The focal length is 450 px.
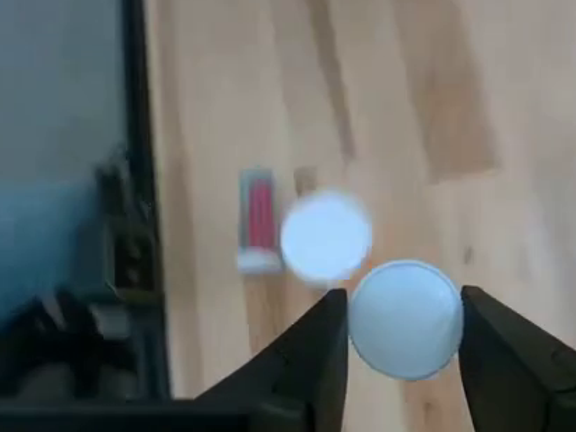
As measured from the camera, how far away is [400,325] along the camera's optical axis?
0.092 metres

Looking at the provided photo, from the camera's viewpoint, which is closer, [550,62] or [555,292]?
[555,292]

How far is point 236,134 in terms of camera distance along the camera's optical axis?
0.318 metres

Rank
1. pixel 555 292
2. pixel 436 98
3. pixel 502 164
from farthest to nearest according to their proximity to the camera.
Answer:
pixel 436 98 → pixel 502 164 → pixel 555 292

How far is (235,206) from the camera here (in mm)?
306

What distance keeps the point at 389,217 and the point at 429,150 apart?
0.050 meters

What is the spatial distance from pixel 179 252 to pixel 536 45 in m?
0.265

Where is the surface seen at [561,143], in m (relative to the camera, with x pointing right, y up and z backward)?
(0.165, 0.044, -0.256)

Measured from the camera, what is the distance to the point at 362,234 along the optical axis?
212 mm

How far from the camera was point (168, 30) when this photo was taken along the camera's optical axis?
0.354 metres

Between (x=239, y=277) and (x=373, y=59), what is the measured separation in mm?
168

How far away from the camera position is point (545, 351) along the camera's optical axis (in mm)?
67

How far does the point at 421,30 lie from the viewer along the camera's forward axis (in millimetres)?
298

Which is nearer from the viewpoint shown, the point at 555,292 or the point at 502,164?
the point at 555,292

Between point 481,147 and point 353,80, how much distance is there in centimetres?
9.6

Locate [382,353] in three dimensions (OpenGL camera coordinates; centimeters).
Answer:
(2.0, -2.8, -9.2)

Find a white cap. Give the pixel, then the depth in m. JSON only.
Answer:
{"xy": [404, 320], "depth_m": 0.093}

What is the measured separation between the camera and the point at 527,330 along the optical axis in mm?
76
